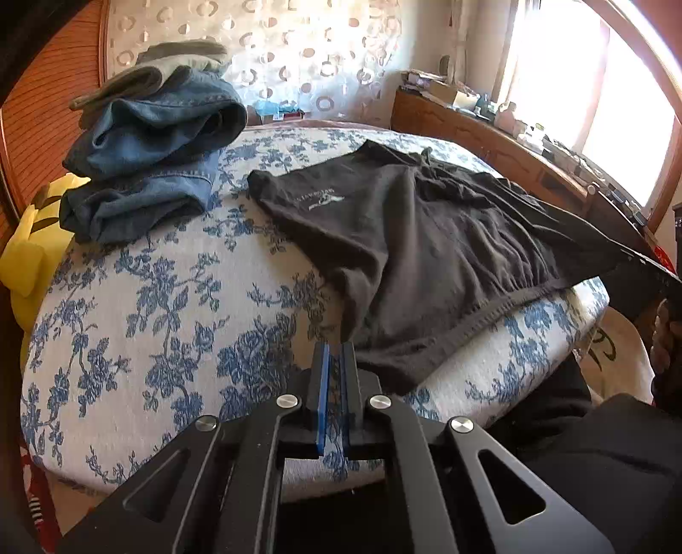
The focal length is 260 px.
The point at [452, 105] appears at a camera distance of 134.6 centimetres.
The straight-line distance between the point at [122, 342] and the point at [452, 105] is 198.8 centimetres.
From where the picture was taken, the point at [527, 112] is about 108.2 centimetres away.
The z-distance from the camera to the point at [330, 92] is 163.9 centimetres.
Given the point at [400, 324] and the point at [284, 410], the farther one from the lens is the point at [400, 324].
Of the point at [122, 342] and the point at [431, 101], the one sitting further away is the point at [431, 101].
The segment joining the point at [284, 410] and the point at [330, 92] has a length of 219.7 centimetres.
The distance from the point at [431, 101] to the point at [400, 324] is 201.4 centimetres.
